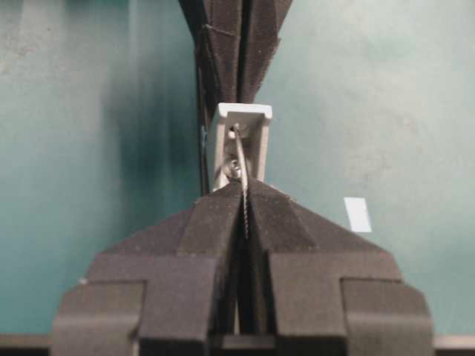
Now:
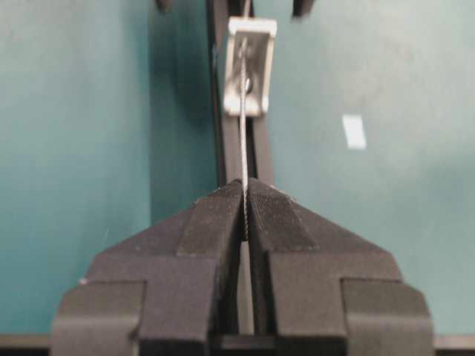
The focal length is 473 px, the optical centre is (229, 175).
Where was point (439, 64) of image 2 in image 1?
[446, 136]
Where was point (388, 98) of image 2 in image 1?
[393, 175]
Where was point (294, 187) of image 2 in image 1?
hidden
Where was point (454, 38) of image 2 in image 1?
[460, 108]
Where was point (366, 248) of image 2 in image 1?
on the gripper
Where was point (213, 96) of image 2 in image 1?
[202, 180]
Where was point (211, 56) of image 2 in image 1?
[200, 135]
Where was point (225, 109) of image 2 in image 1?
hidden
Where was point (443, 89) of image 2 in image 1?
[451, 164]
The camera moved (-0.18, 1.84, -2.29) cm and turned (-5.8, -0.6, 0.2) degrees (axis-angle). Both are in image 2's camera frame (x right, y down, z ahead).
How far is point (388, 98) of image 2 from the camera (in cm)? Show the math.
Same point in image 1: (393, 175)
Lens distortion: small
With the camera's turn undone = (393, 175) rotated by (5.8, 0.6, -0.2) degrees = (399, 126)
Parallax in y = 126 - 98 = 28 px
Pixels from centre = 126 - 175 = -49 px
Depth = (focal length * move down - pixels from centre * move ahead) / parallax = (473 * 1.84 - (-49) * (-2.29)) / 28 = (870.32 - 112.21) / 28 = 758.11 / 28 = 27.1 cm
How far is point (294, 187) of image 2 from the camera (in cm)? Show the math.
Same point in image 1: hidden, so can't triangulate
Estimated depth ≈ 23.1 cm
